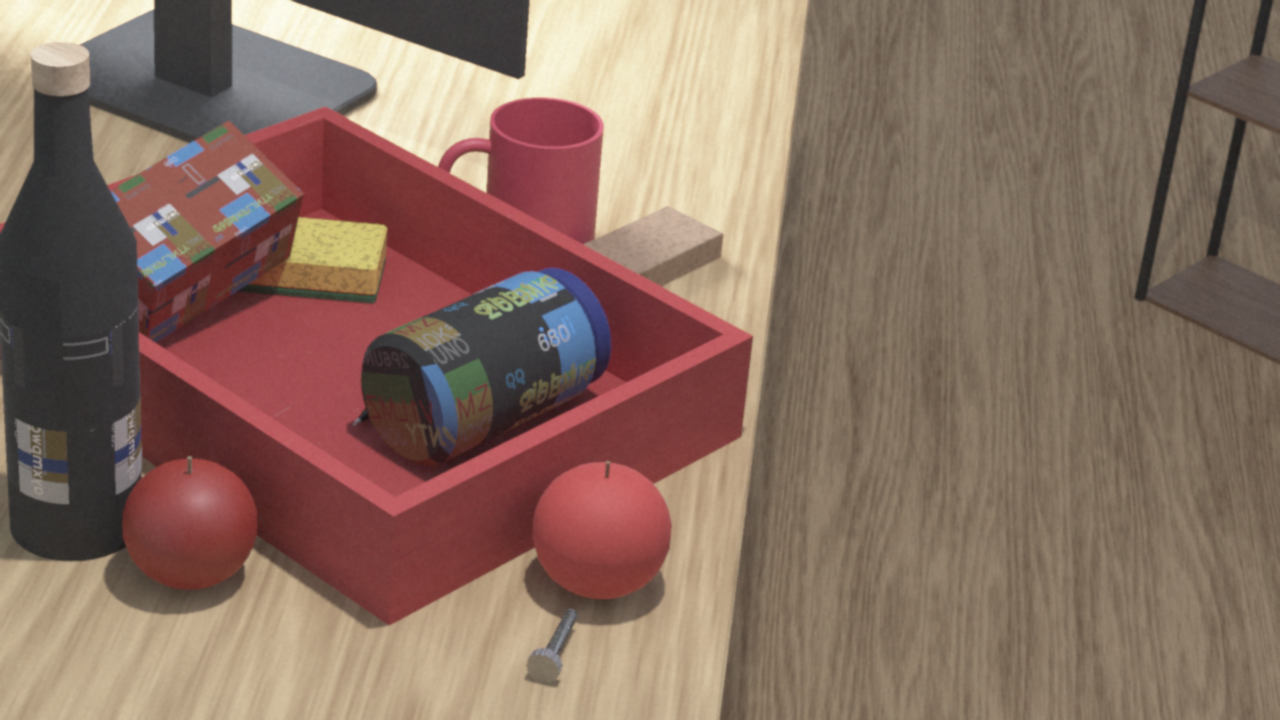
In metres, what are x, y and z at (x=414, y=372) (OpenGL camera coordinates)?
(-0.134, -0.007, -1.613)

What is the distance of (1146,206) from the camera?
3.629m

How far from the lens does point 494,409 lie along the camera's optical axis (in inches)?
64.24

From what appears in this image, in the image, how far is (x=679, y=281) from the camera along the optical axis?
1.878m

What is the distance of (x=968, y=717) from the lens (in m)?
2.666

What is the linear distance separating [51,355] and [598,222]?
1.829ft

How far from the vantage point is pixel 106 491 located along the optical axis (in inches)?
60.32

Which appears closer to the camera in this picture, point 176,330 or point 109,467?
point 109,467

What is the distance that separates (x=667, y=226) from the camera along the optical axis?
6.242ft

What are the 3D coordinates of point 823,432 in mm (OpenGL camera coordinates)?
(209, -83, -3088)

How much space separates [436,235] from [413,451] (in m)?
0.243

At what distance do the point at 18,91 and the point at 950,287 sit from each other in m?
1.606

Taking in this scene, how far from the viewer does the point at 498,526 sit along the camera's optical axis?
5.114ft

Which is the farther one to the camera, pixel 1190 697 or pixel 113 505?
pixel 1190 697

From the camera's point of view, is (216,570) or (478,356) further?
(478,356)

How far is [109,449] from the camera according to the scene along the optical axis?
1.519m

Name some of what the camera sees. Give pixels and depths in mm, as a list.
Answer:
- bottle (68,332): 1469 mm
- box (206,226): 1713 mm

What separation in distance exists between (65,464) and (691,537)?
1.213 ft
